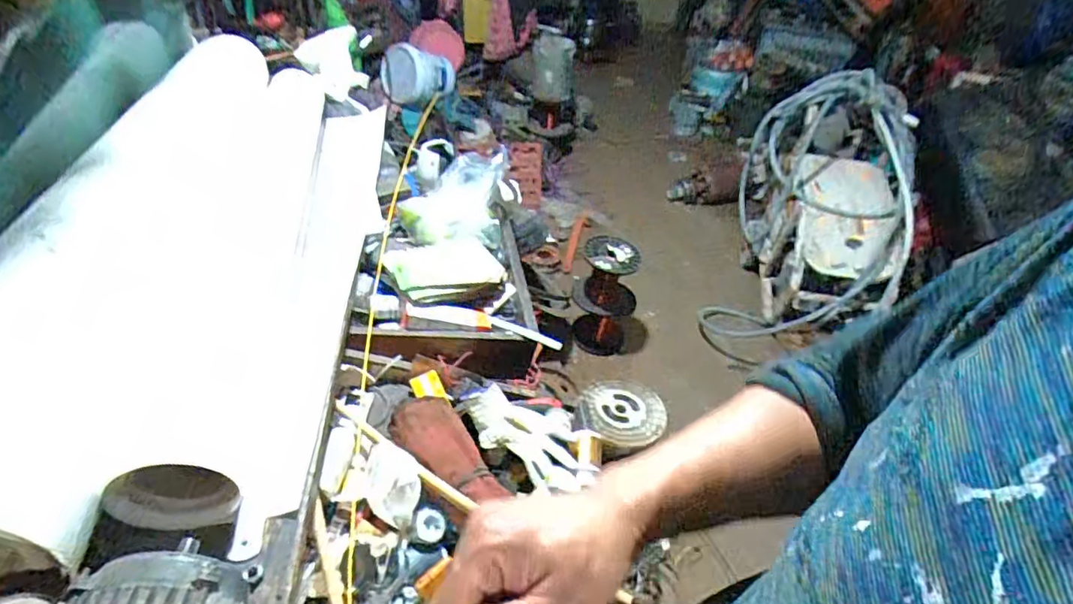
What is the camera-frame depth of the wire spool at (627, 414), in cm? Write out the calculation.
Edges: (576, 415), (668, 415)
Real span across the line of sight ≈ 22.5 cm
Apparent span = 668 - 576 = 92 px
Focal length ≈ 550 px
Distance = focal length * real span / apparent span = 550 * 22.5 / 92 = 134.5 cm
